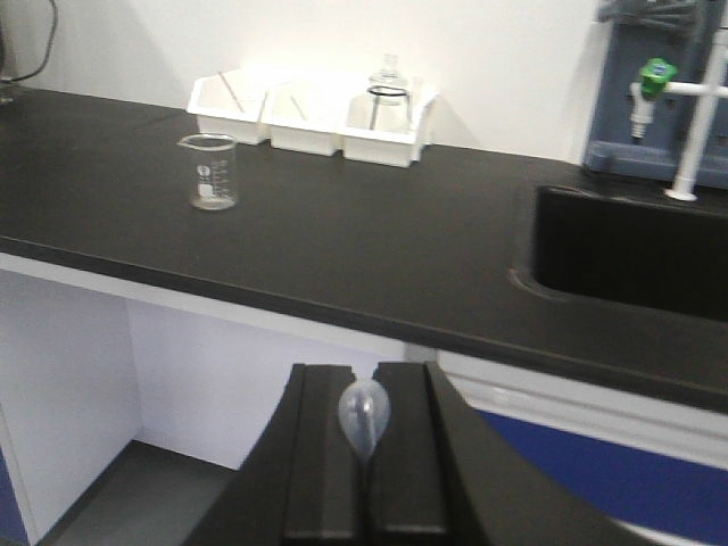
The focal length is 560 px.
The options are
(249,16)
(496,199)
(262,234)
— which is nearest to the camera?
(262,234)

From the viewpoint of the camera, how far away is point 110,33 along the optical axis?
1.383 meters

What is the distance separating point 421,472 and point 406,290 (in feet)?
1.815

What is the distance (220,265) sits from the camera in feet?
2.207

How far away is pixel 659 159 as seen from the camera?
1054 millimetres

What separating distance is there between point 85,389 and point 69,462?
14.7 centimetres

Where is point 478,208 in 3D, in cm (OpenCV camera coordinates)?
(18.2, -7.6, 89.8)

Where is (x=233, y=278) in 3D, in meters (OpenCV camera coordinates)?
(-0.151, 0.026, 0.646)

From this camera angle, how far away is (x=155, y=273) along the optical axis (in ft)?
2.147

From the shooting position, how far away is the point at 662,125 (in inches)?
42.75

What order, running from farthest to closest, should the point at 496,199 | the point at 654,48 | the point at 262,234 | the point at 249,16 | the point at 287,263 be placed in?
the point at 249,16, the point at 654,48, the point at 496,199, the point at 262,234, the point at 287,263

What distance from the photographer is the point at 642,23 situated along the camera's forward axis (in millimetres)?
985

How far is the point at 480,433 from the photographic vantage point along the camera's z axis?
0.312 ft

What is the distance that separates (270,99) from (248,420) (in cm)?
70.7

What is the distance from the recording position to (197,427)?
1.334 m

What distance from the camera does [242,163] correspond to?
3.411ft

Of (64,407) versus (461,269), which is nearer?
(461,269)

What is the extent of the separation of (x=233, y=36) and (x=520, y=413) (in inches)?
42.66

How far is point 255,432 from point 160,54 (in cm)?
93.3

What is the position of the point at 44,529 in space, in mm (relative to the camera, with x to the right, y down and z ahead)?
(-619, 530, 1088)

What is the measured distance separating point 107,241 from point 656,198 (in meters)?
0.885

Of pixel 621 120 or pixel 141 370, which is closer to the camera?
pixel 621 120

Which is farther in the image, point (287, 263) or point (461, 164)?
point (461, 164)
